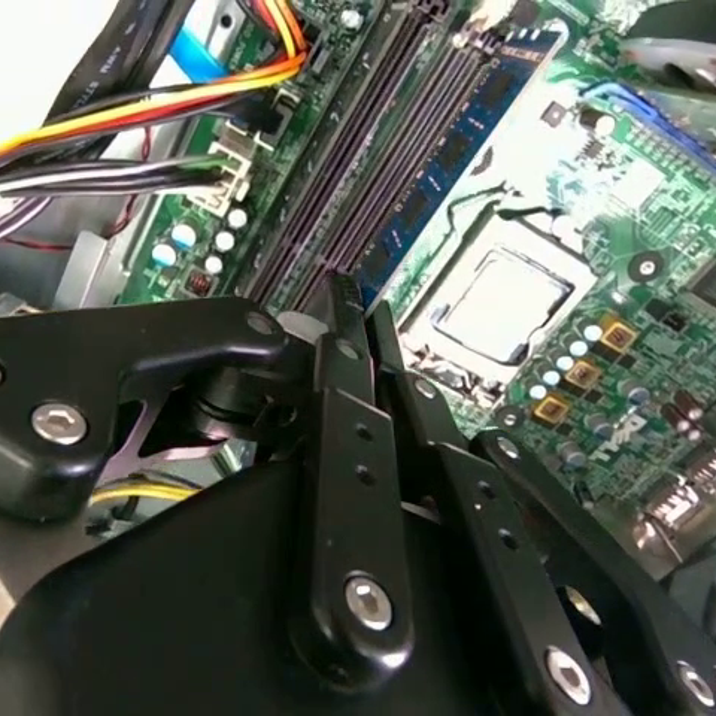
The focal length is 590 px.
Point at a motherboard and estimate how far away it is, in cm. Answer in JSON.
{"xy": [551, 179], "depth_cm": 18.8}
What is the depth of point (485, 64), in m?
0.167
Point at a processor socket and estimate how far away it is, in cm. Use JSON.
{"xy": [510, 282], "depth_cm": 20.1}
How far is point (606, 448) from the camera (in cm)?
24.4
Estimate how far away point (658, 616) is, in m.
0.090
